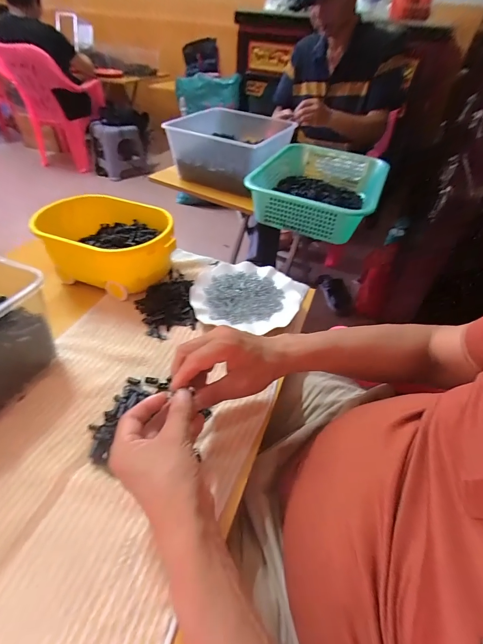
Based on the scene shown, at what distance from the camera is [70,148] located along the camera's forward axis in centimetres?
225.9

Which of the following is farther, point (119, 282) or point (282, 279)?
point (282, 279)

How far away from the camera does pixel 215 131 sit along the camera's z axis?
1057mm

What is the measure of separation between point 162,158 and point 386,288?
2020 millimetres

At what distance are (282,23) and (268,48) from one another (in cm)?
12.8

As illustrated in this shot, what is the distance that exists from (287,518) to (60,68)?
7.714 feet

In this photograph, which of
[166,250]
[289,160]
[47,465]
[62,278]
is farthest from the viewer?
[289,160]

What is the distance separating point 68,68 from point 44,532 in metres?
2.277

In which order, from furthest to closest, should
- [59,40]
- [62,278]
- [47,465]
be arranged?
[59,40], [62,278], [47,465]

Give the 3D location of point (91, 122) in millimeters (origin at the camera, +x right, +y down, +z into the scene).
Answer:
(-999, -1326, 2105)

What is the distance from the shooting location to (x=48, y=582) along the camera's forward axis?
0.284 meters

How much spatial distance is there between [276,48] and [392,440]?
198.3 cm

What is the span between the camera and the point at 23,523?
0.312 metres

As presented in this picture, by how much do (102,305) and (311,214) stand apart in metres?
0.484

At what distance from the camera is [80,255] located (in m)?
0.495

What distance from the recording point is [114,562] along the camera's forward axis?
0.973ft

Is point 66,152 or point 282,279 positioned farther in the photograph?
point 66,152

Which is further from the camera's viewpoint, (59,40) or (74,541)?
(59,40)

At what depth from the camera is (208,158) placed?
1.042 meters

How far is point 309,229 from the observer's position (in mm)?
743

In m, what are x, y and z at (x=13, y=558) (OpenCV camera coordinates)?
(-0.212, 0.219, 0.293)

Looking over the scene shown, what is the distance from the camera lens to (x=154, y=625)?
0.268 metres

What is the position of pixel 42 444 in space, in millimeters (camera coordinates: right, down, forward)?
(-229, 142, 364)
